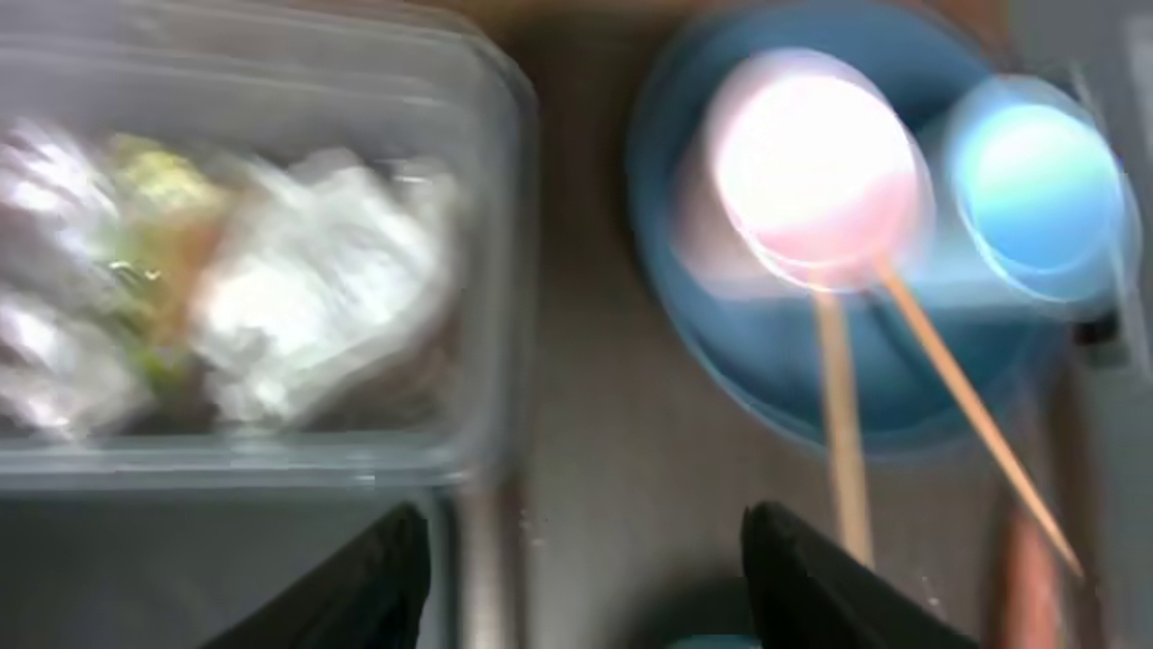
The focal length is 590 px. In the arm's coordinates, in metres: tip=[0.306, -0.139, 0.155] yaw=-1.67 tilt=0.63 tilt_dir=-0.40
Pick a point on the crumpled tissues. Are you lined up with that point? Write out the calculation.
Crumpled tissues: at (323, 296)
Going straight down, the gripper lands at: (496, 455)
Gap right in the image ≈ -0.070 m
Gap up in the image ≈ 0.061 m
Image right, in the arm's axes = (cos(yaw), sin(yaw)) = (cos(-1.67), sin(-1.67)) = (-0.099, -0.995)
Image up, in the arm's axes = (-sin(yaw), cos(yaw)) = (0.995, -0.099)
Move = gap right * image right + gap up * image up = -0.070 * (-0.099, -0.995) + 0.061 * (0.995, -0.099) = (0.068, 0.064) m
Target = tip + move = (0.306, -0.139) + (0.068, 0.064) = (0.374, -0.075) m
Length of the move = sqrt(0.068^2 + 0.064^2) = 0.093 m
Lined up (within 0.02 m)? 0.093 >= 0.02, so no
